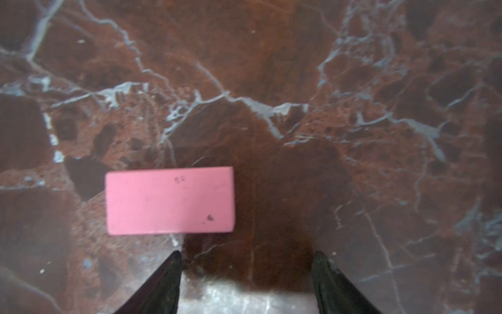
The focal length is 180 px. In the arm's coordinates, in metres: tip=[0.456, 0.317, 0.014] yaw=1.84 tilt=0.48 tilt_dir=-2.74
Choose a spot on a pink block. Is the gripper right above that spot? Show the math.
Pink block: at (166, 201)
Where the gripper would land: (243, 254)
Gap right in the image ≈ -0.036 m
Gap up in the image ≈ 0.031 m
Image right, in the arm's axes = (cos(yaw), sin(yaw)) = (cos(1.84), sin(1.84)) = (-0.266, 0.964)
Image up, in the arm's axes = (-sin(yaw), cos(yaw)) = (-0.964, -0.266)
Move = gap right × image right + gap up × image up = -0.036 × (-0.266, 0.964) + 0.031 × (-0.964, -0.266) = (-0.020, -0.043) m
New position = tip + move = (0.456, 0.317) + (-0.020, -0.043) = (0.436, 0.274) m
Length of the move = √((-0.020)² + (-0.043)²) = 0.047 m
Lined up (within 0.02 m)? 0.047 ≥ 0.02, so no
